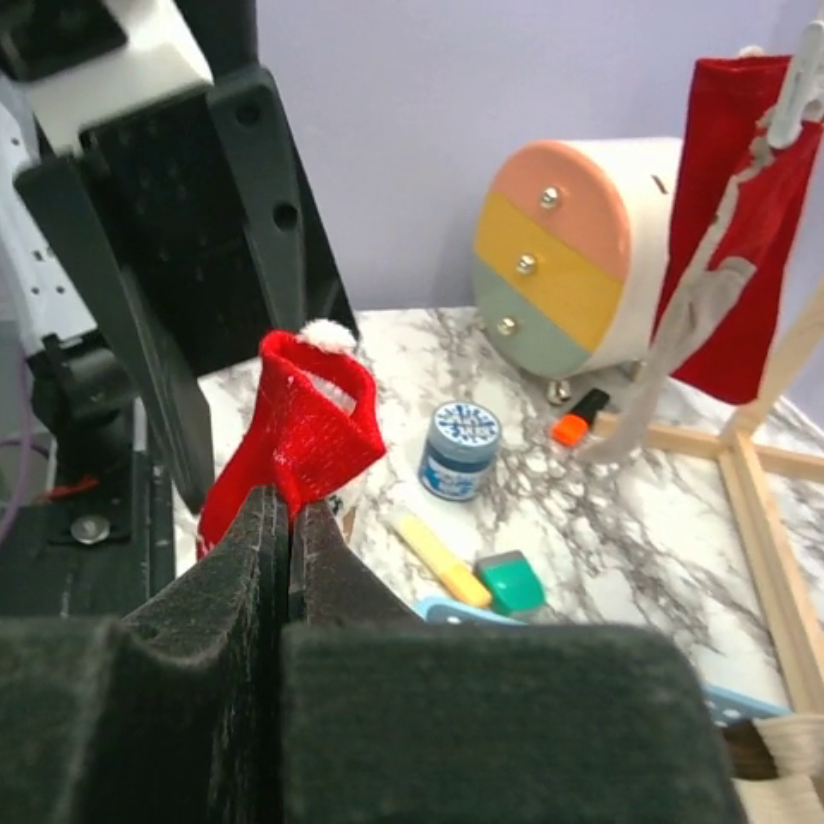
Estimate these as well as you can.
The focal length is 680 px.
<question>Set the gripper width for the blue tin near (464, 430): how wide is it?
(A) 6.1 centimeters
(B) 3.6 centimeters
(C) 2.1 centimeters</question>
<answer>A</answer>
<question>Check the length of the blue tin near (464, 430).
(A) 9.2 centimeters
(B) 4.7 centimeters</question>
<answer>A</answer>
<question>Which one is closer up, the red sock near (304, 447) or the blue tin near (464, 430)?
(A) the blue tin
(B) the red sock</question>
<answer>B</answer>
